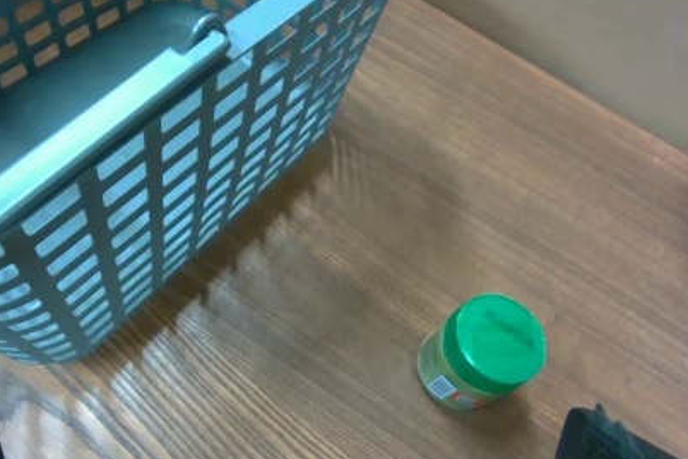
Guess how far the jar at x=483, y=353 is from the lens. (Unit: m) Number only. 0.375
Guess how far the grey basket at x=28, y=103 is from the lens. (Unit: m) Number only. 0.506
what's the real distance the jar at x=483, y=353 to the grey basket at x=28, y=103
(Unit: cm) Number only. 44.1
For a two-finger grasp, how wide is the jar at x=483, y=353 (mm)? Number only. 62
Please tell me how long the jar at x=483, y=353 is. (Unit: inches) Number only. 3.7
